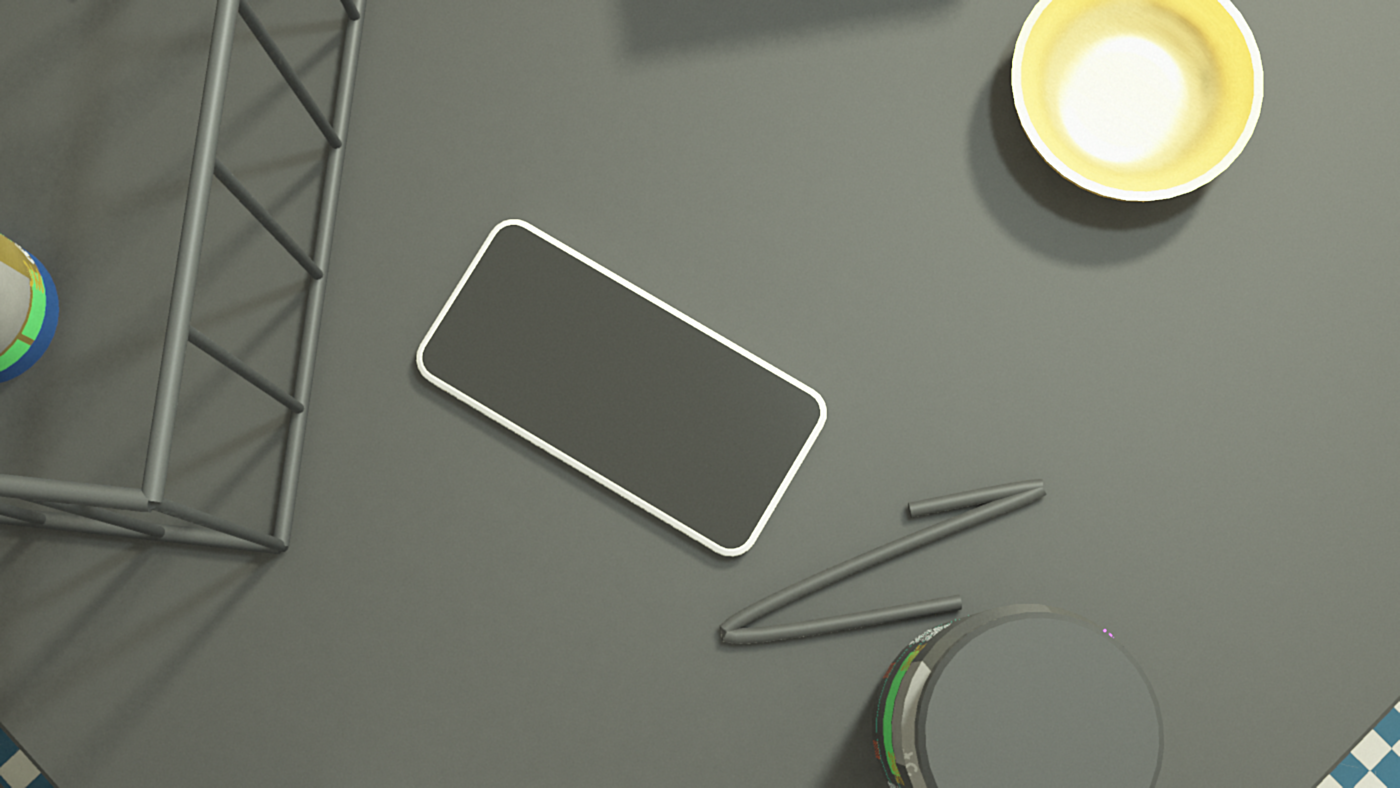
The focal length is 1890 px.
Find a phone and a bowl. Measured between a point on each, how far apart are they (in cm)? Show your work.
Phone: pixel (622, 387), depth: about 71.3 cm
Bowl: pixel (1137, 92), depth: about 73.4 cm
Gap across the image: about 23.0 cm
Depth gap = 73.4 - 71.3 = 2.1 cm
Total distance = sqrt(gap across the image^2 + depth gap^2) = sqrt(23.0^2 + 2.1^2) = 23.1 cm
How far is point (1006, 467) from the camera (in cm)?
71.5
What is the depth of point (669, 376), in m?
0.713
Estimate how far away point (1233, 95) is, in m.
0.721
